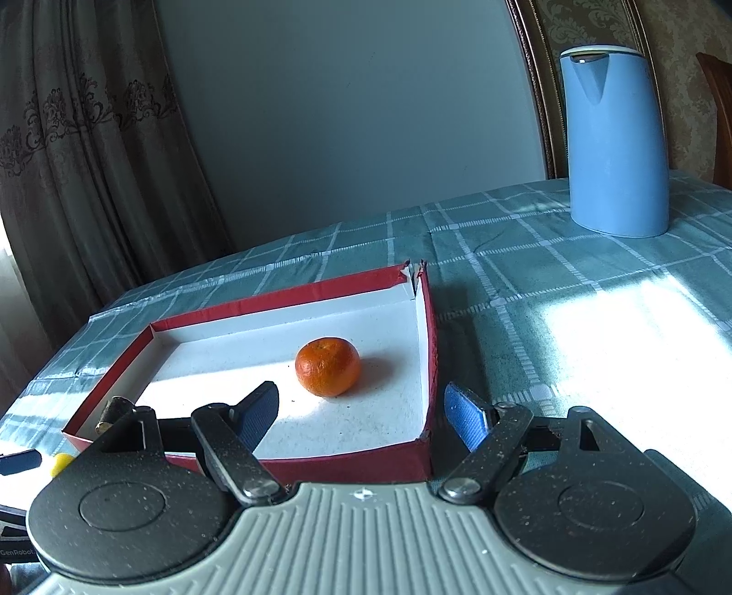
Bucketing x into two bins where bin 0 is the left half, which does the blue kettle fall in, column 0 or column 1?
column 1
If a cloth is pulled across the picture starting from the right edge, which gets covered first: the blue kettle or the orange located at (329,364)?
the blue kettle
